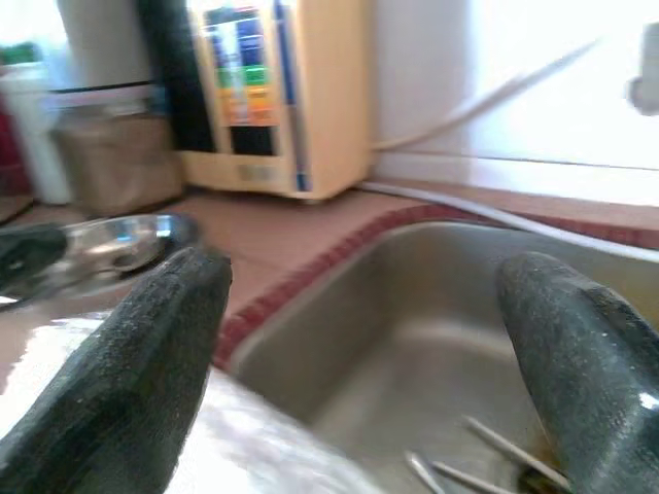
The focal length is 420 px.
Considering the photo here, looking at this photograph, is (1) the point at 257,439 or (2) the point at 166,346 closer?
(2) the point at 166,346

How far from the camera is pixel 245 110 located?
0.431 meters

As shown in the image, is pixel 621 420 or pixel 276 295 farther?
pixel 276 295

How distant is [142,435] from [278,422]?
98 mm

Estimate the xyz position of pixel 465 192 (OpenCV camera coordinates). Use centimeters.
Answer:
(16.0, -5.6, 47.4)

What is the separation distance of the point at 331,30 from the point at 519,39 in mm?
188

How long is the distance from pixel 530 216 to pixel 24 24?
60.6cm

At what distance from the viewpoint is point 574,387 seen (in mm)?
71

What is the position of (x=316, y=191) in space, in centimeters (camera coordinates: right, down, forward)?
(-1.1, -5.2, 43.0)

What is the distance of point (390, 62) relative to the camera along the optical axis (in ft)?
1.610

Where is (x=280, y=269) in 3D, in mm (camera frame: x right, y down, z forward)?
(-39, 23, 352)

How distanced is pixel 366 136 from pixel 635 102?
26.4 cm

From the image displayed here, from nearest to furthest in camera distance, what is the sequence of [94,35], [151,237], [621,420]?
1. [621,420]
2. [151,237]
3. [94,35]

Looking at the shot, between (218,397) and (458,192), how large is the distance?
387 mm

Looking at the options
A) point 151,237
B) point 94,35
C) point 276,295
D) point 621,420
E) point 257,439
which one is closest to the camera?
point 621,420

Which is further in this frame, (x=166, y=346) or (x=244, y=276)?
(x=244, y=276)

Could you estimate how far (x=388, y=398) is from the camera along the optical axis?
40.4 cm

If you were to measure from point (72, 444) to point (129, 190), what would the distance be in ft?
1.553

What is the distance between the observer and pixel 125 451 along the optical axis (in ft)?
0.192

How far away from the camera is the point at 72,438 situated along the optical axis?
2.03 inches

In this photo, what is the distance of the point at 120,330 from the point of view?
64 millimetres

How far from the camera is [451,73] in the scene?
1.498 feet

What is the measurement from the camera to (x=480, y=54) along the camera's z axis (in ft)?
1.421
